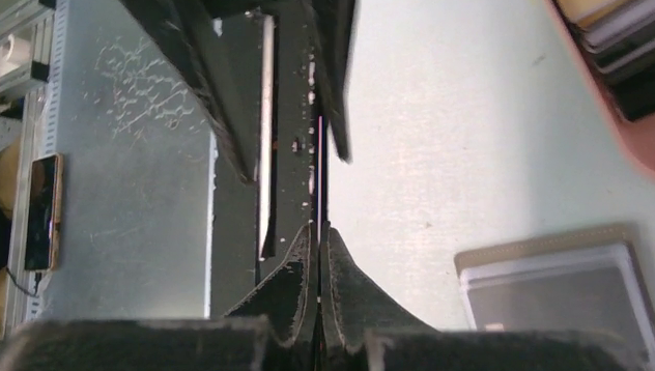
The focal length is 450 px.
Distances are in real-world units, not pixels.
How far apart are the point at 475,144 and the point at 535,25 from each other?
89 millimetres

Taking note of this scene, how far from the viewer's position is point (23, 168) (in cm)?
70.4

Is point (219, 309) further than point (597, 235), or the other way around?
point (219, 309)

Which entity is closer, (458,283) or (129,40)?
(458,283)

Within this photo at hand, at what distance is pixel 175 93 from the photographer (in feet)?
1.648

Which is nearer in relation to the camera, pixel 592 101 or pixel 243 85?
pixel 592 101

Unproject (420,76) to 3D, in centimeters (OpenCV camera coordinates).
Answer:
(7.1, -8.4, 34.4)

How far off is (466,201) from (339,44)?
7.55 inches

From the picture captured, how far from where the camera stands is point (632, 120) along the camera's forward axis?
0.254 meters

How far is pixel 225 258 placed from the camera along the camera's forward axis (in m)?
0.425

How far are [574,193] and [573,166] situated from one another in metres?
0.017

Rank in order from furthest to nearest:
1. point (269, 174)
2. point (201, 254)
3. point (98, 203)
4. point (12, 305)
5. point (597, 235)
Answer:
point (12, 305) > point (98, 203) > point (201, 254) > point (269, 174) > point (597, 235)

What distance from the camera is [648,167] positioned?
22.4cm

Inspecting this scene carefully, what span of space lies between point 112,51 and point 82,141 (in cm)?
12.9

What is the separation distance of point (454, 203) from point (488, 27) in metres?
0.128

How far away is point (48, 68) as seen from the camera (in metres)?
0.688

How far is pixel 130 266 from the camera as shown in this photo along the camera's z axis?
510mm

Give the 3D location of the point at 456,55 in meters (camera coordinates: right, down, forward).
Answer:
(0.095, -0.096, 0.329)

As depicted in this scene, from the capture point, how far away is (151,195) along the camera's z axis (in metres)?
0.503

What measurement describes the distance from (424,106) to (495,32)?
70 millimetres

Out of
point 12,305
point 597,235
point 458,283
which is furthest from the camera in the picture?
point 12,305

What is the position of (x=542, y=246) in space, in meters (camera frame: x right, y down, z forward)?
(0.133, 0.037, 0.276)

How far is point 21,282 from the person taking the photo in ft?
2.112
